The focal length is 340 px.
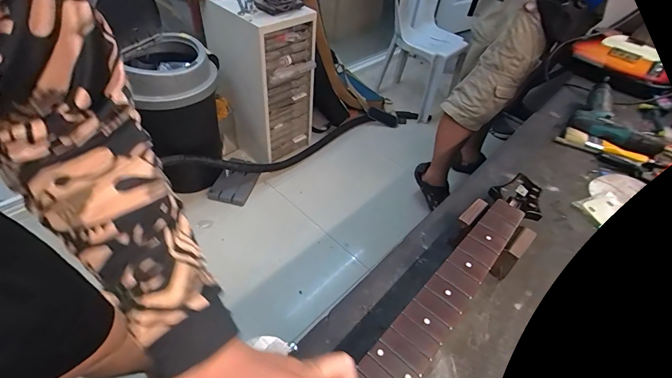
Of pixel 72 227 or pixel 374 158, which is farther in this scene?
pixel 374 158

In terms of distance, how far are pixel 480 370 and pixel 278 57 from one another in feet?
4.233

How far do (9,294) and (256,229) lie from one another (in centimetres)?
107.1

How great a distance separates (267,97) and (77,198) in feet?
4.113

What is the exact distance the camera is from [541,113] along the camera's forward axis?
2.938 feet

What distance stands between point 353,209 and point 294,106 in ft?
1.855

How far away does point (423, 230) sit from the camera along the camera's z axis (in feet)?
1.852

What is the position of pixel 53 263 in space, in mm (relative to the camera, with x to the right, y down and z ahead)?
(-432, 114, 525)

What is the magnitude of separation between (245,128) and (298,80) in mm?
370

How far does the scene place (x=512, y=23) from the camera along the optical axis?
117.1cm

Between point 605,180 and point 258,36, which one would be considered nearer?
point 605,180

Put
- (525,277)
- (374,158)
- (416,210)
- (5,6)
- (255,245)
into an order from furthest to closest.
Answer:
(374,158)
(416,210)
(255,245)
(525,277)
(5,6)

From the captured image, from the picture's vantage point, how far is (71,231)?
10.65 inches

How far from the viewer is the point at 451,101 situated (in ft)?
4.470

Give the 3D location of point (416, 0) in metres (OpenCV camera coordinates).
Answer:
(0.603, -1.405, 2.561)

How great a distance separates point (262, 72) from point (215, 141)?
36.6cm

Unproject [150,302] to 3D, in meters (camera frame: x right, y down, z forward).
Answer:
(-0.145, 0.089, 0.268)

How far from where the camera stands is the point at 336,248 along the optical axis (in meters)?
1.449

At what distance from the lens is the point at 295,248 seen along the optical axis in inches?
57.00

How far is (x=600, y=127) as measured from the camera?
2.630 ft

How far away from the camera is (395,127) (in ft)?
6.956

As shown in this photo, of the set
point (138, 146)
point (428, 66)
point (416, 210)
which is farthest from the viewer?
point (428, 66)
